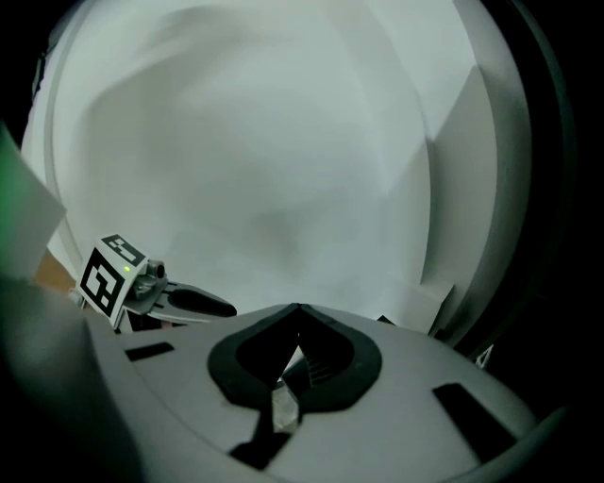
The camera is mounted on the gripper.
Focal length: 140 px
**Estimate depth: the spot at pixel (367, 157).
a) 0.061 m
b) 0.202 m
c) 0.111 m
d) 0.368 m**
d)

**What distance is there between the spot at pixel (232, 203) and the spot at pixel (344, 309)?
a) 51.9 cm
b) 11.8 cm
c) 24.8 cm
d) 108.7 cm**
a)

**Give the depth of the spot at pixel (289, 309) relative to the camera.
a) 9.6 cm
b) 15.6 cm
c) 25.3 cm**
a)

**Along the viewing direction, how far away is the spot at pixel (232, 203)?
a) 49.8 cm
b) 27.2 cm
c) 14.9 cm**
b)

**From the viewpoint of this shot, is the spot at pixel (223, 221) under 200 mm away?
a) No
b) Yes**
a)

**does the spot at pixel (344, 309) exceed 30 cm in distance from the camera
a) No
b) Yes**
b)

